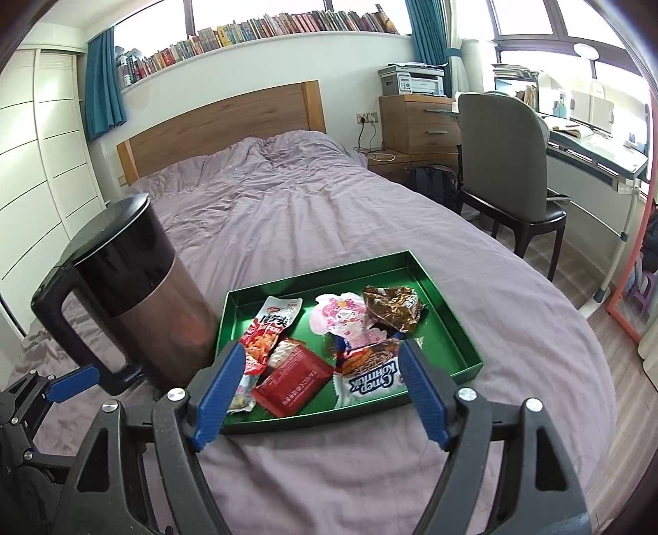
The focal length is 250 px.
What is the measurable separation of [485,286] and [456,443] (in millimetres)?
332

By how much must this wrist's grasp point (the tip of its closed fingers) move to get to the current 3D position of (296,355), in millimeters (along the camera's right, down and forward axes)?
(-29, 55, 153)

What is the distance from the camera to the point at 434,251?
403mm

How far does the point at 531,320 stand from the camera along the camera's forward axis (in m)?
0.249

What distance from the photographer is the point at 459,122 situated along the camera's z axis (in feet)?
2.439

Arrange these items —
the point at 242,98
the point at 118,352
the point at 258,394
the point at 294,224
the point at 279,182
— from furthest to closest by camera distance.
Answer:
1. the point at 242,98
2. the point at 279,182
3. the point at 294,224
4. the point at 118,352
5. the point at 258,394

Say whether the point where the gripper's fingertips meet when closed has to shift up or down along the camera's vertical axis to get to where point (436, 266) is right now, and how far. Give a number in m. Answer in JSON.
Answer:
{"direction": "up", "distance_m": 0.052}

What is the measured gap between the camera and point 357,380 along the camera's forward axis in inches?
9.02

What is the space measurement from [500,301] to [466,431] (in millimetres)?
311

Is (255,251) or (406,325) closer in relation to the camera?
(406,325)

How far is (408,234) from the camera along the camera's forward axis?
1.503 ft

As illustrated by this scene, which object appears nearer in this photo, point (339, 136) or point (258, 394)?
point (258, 394)

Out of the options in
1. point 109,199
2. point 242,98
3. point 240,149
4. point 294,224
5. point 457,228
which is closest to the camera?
point 457,228

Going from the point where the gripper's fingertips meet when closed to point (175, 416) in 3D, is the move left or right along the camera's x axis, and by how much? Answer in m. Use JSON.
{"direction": "left", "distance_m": 0.046}

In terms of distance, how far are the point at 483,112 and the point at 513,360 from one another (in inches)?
33.05

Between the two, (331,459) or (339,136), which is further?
(339,136)

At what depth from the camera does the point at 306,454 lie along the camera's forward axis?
0.640 feet

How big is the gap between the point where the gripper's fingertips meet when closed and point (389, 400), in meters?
0.131

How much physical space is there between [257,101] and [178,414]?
181.5 cm

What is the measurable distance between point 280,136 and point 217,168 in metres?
0.398

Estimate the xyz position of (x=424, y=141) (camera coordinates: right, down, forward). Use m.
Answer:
(0.685, -0.889, 1.407)

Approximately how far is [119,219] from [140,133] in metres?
1.824

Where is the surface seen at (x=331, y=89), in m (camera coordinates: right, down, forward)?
(0.071, -1.315, 1.437)

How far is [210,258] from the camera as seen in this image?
0.501 metres

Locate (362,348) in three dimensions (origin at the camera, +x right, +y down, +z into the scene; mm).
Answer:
(42, 73, 245)

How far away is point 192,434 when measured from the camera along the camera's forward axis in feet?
0.193

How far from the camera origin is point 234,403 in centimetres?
24.5
